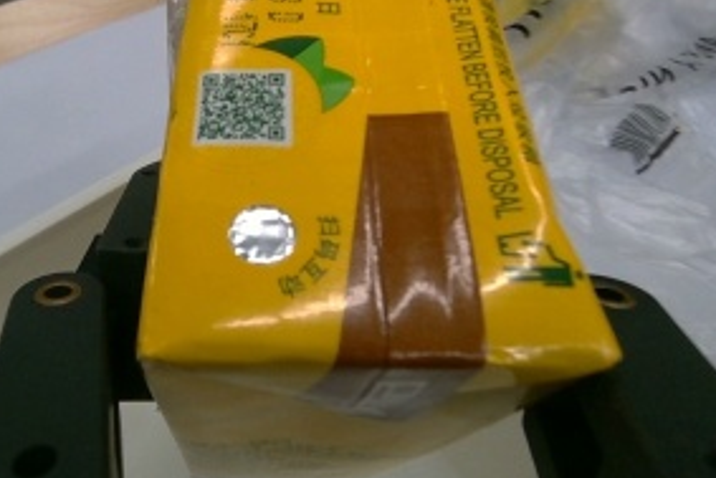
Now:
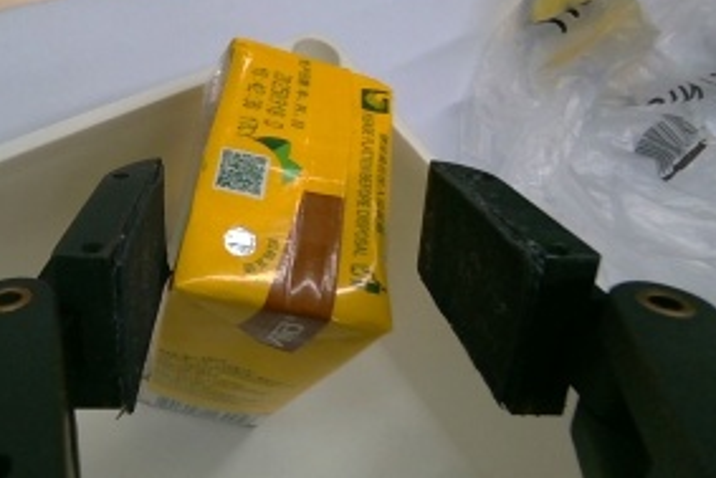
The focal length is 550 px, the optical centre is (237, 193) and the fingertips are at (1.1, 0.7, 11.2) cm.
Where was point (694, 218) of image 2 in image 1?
[669, 215]
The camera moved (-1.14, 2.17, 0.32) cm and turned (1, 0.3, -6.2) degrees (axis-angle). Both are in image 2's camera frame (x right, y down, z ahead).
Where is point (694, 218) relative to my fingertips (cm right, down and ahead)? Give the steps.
In image 1: (669, 215)
Lens distortion: small
Corrected for the turn = (669, 215) rotated by (-1, -0.3, 6.2) degrees = (660, 271)
Parallax in y = 271 - 218 = 53 px
Pixels from centre = 271 - 193 = 78 px
Depth = (focal length * move down - pixels from centre * move ahead) / parallax = (550 * 2.17 - 78 * 0.32) / 53 = (1193.5 - 24.96) / 53 = 1168.54 / 53 = 22.0 cm
Right of the camera ~ 18.5 cm
Down from the camera ~ 1.0 cm
Offset = (right, down, depth) - fingertips = (18.5, 1.0, 22.0) - (1.1, 0.7, 11.2) = (17.4, 0.3, 10.8) cm
Would the fingertips close on that exact spot? no
